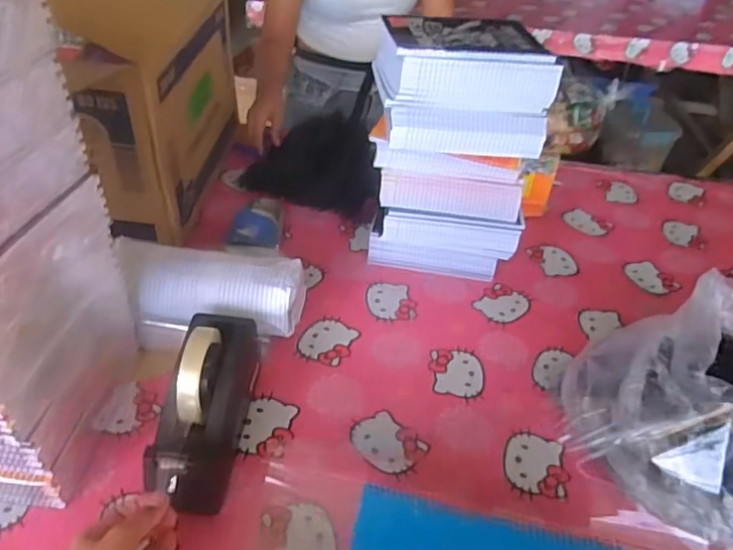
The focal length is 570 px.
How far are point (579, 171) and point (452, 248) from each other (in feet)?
1.535

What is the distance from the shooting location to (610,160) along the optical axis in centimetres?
243.0

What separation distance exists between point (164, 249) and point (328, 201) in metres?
0.337

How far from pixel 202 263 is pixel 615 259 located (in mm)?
687

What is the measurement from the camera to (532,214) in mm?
1076

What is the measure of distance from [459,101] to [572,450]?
445 millimetres

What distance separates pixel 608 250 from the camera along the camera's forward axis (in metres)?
1.007

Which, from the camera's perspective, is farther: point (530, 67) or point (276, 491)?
point (530, 67)

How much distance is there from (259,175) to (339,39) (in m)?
0.480

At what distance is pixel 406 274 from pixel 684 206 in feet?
2.104

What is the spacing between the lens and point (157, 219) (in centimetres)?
87.0

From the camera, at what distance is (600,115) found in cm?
234.7

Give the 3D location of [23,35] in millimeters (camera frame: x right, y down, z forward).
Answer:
(-257, -180, 430)

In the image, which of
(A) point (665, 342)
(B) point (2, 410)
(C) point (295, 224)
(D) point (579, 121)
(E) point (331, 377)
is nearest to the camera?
(B) point (2, 410)

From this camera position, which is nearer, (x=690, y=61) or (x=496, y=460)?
(x=496, y=460)

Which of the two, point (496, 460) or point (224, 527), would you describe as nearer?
point (224, 527)

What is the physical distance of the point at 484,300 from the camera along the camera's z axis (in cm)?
89.0

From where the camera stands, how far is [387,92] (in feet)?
2.349

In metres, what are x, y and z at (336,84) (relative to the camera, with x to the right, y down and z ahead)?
(-0.075, -0.472, 1.426)

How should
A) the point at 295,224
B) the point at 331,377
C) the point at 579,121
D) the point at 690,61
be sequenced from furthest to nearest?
the point at 579,121 → the point at 690,61 → the point at 295,224 → the point at 331,377

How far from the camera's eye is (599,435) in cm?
65.2

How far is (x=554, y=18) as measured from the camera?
215.1 centimetres

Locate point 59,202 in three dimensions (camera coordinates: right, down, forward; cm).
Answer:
(-27.5, -6.5, 51.4)
